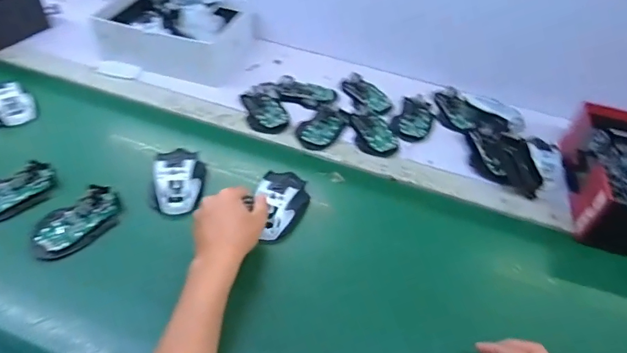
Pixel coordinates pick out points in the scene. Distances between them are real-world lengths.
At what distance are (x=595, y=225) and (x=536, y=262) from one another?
0.097 metres

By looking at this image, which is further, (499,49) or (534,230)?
(499,49)

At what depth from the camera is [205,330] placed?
0.421 metres

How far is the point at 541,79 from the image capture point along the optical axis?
41.43 inches

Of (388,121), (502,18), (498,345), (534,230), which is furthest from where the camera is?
(502,18)

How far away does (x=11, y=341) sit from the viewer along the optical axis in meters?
0.458

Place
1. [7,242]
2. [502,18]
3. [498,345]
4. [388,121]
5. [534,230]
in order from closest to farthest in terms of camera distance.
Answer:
[498,345] → [7,242] → [534,230] → [388,121] → [502,18]

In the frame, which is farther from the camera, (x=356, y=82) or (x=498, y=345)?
(x=356, y=82)

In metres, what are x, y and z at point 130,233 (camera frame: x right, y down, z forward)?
(-0.246, 0.077, 0.583)

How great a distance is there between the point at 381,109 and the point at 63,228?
1.737 ft

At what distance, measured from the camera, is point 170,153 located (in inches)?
25.33

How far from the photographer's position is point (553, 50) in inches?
39.09

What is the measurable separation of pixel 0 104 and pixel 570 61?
3.742ft

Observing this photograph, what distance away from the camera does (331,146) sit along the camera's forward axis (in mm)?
708

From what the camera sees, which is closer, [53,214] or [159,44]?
[53,214]

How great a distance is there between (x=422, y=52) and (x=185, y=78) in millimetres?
627

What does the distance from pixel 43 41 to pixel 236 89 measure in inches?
15.84

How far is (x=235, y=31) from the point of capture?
0.830 m

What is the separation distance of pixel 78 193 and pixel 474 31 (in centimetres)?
94.1

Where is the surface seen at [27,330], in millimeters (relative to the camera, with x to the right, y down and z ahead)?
(-313, 168, 477)

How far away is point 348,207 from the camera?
618mm

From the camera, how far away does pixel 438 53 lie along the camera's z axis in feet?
3.689

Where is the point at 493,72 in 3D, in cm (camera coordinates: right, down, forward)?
(46.6, -26.8, 110.4)
